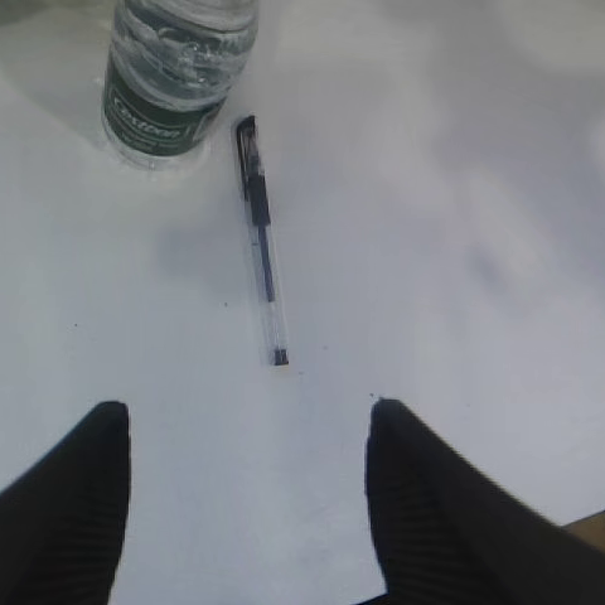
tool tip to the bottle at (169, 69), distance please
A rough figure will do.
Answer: 19 cm
